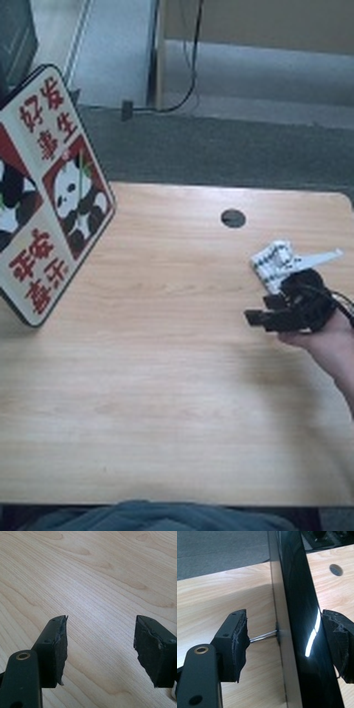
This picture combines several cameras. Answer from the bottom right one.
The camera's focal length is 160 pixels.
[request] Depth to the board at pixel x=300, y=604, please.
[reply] ~8.2 cm.
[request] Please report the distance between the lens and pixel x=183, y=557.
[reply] ~117.9 cm.
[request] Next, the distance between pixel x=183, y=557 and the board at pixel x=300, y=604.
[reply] ~133.9 cm.
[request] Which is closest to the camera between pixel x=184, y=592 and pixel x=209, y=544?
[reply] Pixel x=184, y=592.
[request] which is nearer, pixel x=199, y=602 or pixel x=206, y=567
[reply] Pixel x=199, y=602.
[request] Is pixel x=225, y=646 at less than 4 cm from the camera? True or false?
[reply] False.
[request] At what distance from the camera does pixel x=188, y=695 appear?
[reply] ~4.9 cm.
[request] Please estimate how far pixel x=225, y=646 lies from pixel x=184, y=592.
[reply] ~34.1 cm.
